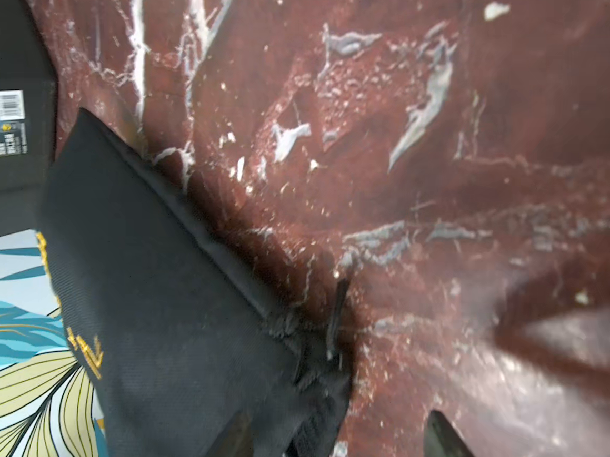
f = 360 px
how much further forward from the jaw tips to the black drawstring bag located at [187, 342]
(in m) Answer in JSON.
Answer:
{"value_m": 0.053}
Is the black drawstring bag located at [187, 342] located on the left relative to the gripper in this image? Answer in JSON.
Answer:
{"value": true}
